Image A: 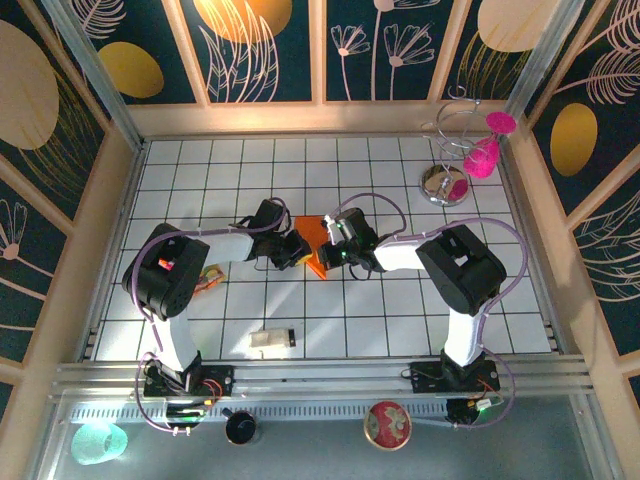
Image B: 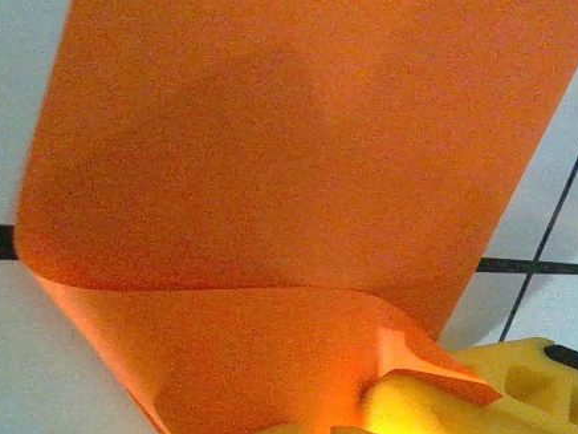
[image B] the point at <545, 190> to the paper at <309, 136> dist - 8.7 cm
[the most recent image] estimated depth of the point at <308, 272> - 8.8 cm
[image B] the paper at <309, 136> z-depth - 7.7 cm
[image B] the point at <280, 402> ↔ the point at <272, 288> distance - 2.2 cm
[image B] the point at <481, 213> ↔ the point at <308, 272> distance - 5.1 cm
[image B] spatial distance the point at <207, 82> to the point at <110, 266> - 2.5 cm
